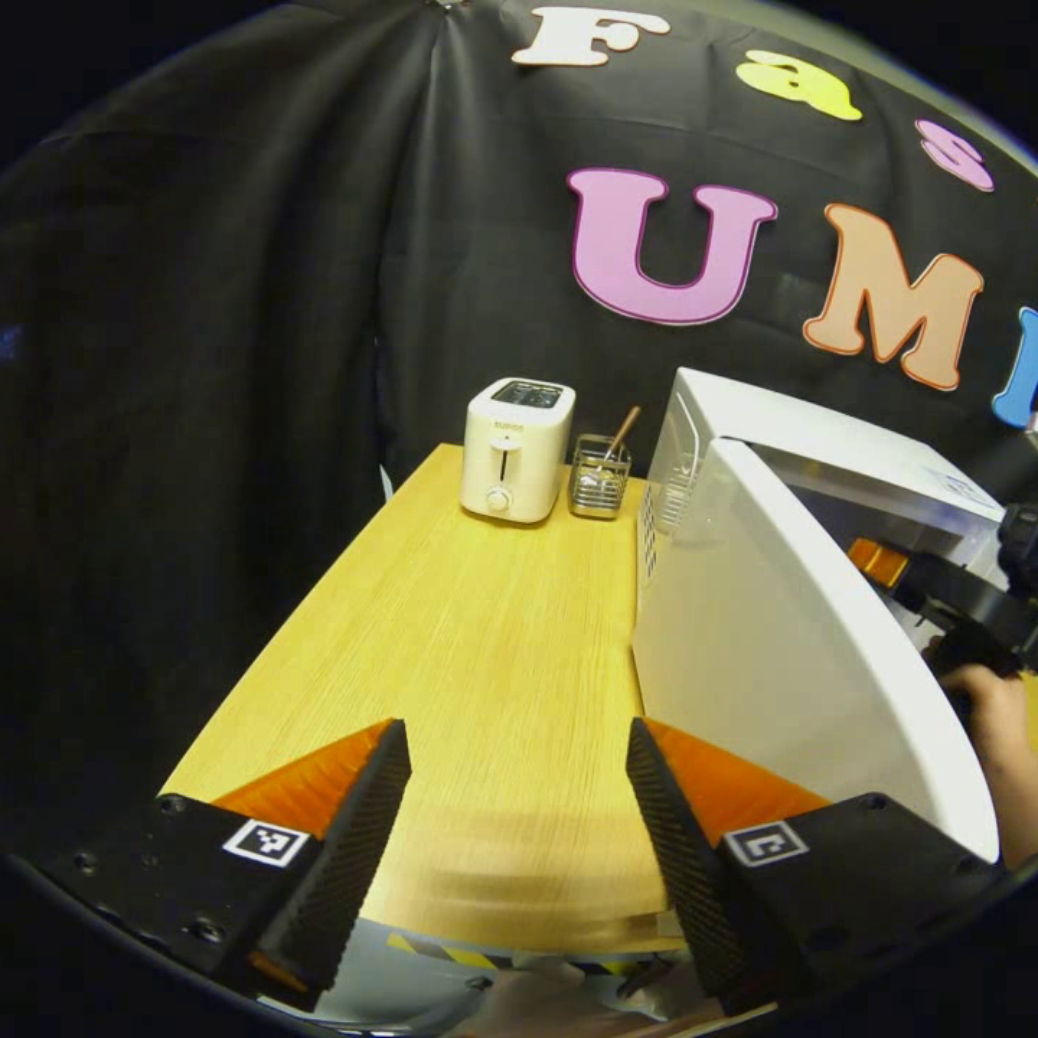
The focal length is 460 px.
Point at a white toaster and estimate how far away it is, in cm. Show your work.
Location: (518, 415)
Edge pixels: (465, 441), (563, 457)
Size in pixels = √((563 − 465)² + (457 − 441)²) = 99 px
True size ≈ 12.4 cm
Depth = focal length × true size ÷ size in pixels = 460 × 12.4 ÷ 99 = 57.6 cm
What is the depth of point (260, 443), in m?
0.558
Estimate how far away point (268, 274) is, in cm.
44.5
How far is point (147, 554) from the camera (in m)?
0.413
